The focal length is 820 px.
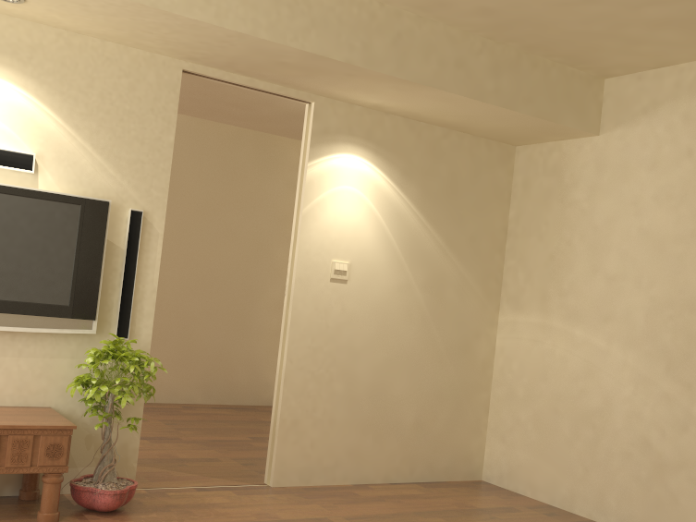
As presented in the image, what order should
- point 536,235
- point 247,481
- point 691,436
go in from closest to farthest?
1. point 691,436
2. point 247,481
3. point 536,235

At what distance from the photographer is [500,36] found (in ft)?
16.9

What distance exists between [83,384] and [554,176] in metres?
3.65

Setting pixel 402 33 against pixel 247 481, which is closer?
pixel 402 33

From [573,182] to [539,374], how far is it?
1405mm

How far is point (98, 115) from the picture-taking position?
4624 mm

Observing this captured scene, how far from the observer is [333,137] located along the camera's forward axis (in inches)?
218

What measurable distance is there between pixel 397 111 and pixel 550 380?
2.19m

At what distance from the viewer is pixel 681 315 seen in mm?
5150

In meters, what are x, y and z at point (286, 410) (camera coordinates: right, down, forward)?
(-0.41, 0.99, 5.37)

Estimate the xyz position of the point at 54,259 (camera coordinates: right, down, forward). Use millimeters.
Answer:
(-1599, -10, 4394)

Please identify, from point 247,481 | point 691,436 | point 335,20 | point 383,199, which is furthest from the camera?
point 383,199

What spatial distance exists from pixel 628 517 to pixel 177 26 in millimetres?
4043

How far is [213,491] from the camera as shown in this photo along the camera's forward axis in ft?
16.5

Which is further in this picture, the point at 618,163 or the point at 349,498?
the point at 618,163

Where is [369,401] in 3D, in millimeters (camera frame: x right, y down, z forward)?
(147, 984, 5747)

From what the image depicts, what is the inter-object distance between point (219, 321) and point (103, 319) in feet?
13.1

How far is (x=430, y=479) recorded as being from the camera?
608 centimetres

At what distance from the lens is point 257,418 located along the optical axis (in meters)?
8.07

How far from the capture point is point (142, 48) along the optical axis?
4727 millimetres

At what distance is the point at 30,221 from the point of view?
170 inches

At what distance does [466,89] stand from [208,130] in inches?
159

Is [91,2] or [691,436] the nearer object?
[91,2]
